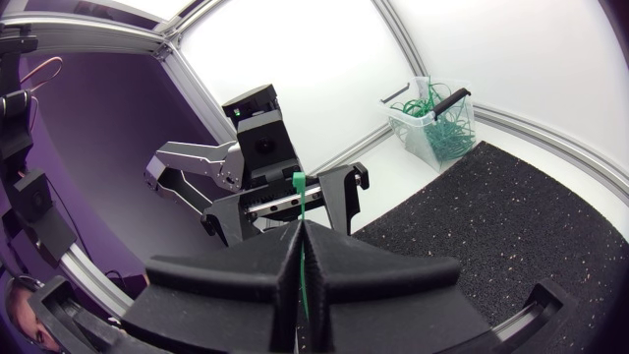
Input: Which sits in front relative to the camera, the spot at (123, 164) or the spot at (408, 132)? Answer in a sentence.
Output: Checking the spot at (123, 164) against the spot at (408, 132), the one with less depth is the spot at (408, 132).
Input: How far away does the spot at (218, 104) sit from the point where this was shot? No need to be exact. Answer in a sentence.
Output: The range from the camera to the spot at (218, 104) is 721 millimetres.
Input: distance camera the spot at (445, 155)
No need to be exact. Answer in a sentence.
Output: The depth of the spot at (445, 155) is 458 millimetres.
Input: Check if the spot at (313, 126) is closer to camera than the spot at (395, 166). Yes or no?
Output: no
